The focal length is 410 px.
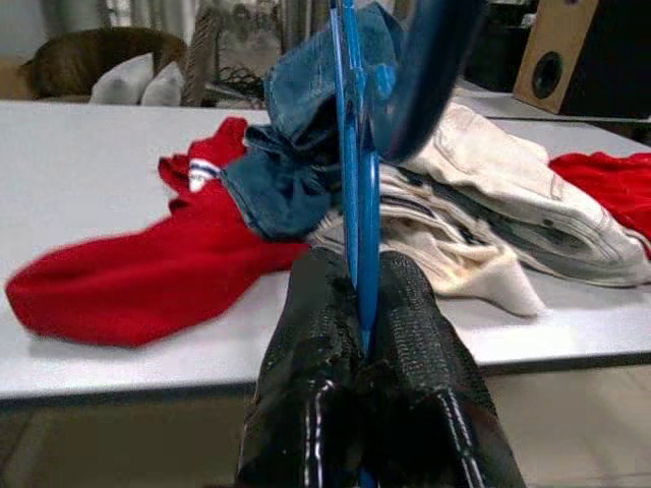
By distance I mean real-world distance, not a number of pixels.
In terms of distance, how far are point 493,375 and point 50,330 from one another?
28.7 cm

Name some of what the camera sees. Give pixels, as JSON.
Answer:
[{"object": "blue wire", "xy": [351, 153]}]

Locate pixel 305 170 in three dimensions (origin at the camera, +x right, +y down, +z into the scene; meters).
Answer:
(-0.016, -0.060, 0.354)

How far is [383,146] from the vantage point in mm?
61

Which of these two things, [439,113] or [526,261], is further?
[526,261]

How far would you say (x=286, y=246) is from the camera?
1.080 feet

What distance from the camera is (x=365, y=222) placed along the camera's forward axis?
7.3cm

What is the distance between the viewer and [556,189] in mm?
379

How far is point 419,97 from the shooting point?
0.053 metres

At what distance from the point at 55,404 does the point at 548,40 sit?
111.6cm

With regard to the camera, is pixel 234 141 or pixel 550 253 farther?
pixel 234 141

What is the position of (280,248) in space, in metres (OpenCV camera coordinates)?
(-0.035, 0.006, 0.324)

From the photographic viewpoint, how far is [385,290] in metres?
0.073

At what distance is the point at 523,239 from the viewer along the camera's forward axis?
37.7 centimetres

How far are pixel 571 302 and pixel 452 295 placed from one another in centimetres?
10.7

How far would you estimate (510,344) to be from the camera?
292 mm

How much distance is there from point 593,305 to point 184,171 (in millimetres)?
424

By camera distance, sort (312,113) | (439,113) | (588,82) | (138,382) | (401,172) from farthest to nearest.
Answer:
(588,82) > (401,172) > (312,113) > (138,382) > (439,113)
